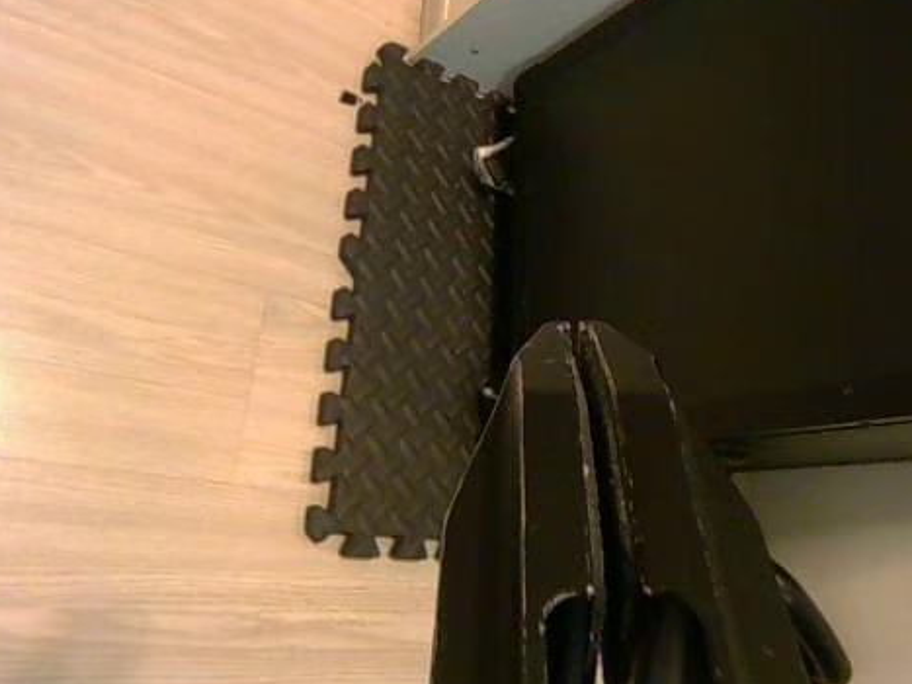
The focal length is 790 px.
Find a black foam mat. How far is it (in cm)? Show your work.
Pixel: (411, 331)
Endpoints: (388, 553), (431, 63)
Span in the image = sqrt((431 - 388)^2 + (553 - 63)^2) = 492 px
True span: about 56.5 cm
Distance = focal length * true span / span in the image = 790 * 56.5 / 492 = 90.7 cm
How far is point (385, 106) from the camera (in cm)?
91.9
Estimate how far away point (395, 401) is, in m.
0.819
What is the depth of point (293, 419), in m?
0.766
